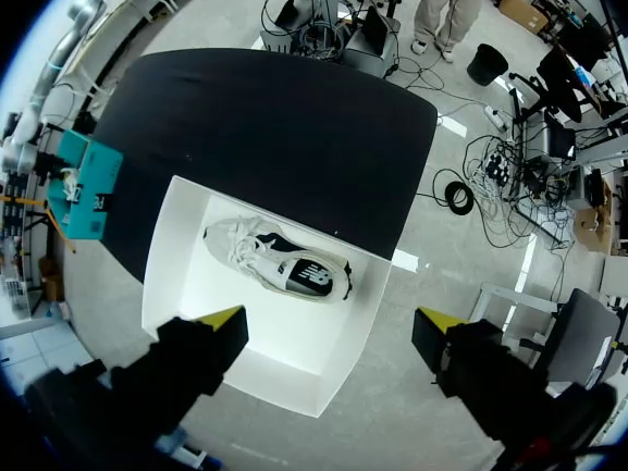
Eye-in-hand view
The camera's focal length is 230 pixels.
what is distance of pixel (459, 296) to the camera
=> 44.6 inches
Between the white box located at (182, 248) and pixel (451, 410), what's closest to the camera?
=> The white box located at (182, 248)
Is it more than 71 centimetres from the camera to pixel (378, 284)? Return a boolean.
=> False
